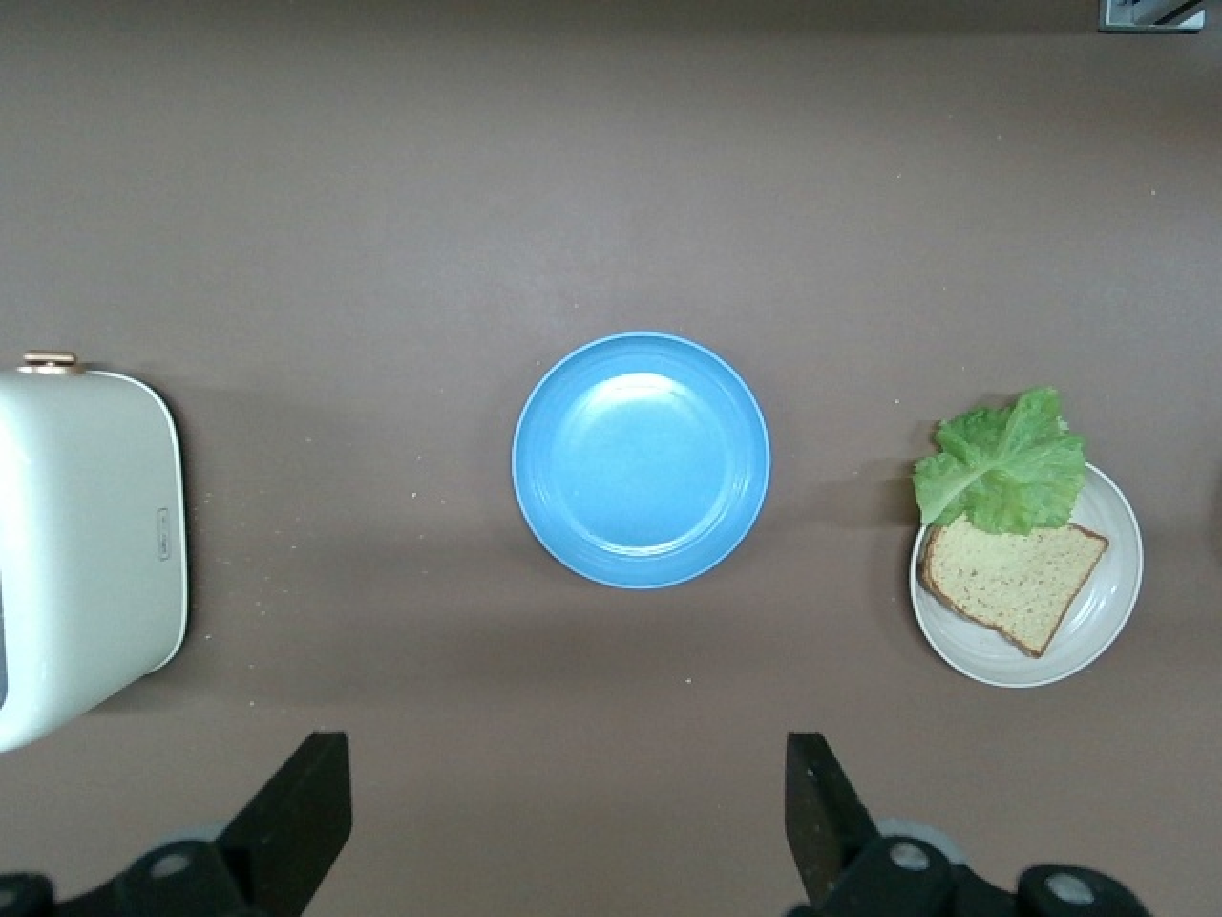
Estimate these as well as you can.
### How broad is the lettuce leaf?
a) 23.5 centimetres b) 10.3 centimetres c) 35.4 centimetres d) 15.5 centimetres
b

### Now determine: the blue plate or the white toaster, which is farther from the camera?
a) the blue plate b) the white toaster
a

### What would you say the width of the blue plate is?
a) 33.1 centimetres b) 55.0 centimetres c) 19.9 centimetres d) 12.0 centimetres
c

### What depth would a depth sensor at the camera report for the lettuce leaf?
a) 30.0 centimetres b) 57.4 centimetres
b

